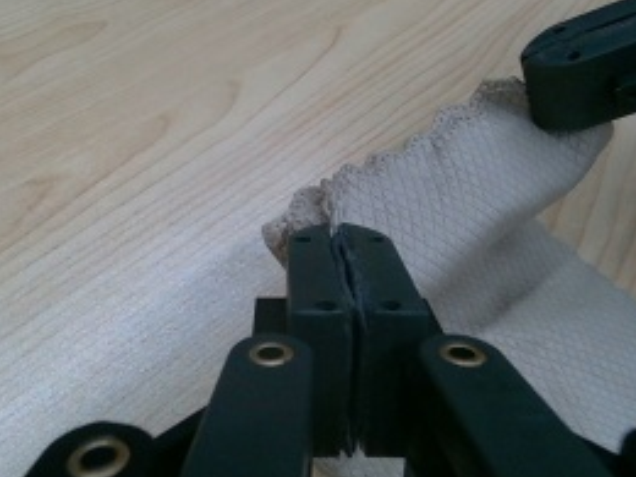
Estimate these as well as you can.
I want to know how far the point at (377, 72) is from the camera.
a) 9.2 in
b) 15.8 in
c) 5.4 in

a

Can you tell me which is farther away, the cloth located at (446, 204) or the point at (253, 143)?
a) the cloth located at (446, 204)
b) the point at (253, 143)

b

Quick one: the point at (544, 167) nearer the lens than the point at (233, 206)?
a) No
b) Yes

b

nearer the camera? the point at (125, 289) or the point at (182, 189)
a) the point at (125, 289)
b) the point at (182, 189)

a

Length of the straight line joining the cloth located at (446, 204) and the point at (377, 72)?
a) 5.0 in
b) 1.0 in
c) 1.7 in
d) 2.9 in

a

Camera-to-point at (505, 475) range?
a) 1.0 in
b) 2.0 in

b

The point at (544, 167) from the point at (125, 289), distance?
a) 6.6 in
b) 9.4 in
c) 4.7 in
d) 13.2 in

c

